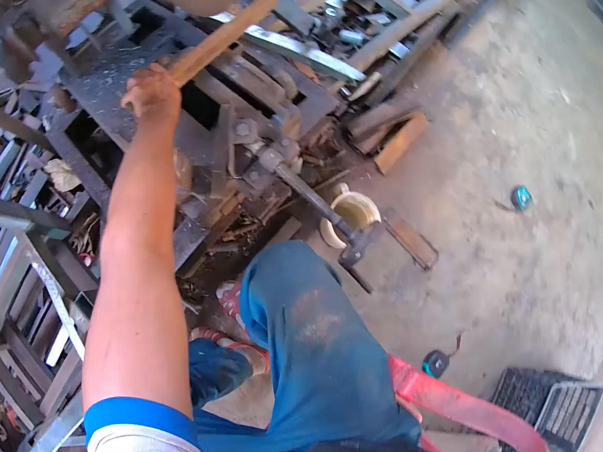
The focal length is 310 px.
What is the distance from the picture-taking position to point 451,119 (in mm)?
1002

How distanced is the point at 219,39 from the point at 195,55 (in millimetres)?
62

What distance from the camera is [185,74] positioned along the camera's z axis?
1.636 feet

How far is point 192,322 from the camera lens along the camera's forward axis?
0.842 metres

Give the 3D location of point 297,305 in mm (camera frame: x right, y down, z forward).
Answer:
(-5, 104, 400)

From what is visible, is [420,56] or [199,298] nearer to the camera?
[199,298]

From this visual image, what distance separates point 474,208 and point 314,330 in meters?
0.845

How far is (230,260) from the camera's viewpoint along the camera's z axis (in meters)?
0.879

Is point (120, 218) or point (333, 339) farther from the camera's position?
point (333, 339)

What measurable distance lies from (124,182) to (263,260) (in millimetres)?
220

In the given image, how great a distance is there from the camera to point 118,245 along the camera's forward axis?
23.0cm

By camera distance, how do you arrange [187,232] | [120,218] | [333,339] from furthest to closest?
[187,232], [333,339], [120,218]

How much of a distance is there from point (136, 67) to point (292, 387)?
0.677m

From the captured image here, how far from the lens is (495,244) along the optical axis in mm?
960

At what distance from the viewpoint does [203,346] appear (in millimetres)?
751

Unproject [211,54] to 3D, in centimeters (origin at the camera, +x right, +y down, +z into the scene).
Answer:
(-17.7, -33.7, 52.4)

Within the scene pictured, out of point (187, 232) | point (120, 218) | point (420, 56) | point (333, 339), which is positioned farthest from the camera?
point (420, 56)

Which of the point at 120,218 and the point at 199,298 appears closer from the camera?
the point at 120,218

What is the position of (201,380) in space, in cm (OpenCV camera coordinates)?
(-22.7, 34.1, 61.1)

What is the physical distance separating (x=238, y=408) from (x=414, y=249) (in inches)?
29.42

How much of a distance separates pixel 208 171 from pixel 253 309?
24.4 cm

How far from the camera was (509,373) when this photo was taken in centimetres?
88.9

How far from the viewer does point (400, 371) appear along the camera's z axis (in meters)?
0.450
